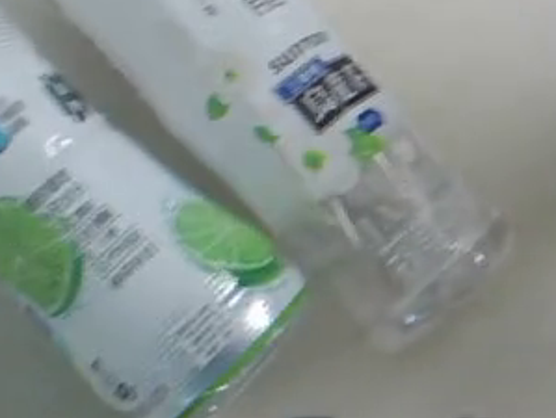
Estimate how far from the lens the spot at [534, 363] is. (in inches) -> 13.4 in
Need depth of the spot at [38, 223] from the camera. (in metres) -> 0.262 m
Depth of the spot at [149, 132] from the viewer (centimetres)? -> 33.5 cm
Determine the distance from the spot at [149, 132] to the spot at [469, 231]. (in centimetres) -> 12.3 cm
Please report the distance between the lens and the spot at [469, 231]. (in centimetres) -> 27.9 cm
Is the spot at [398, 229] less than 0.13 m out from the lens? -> no
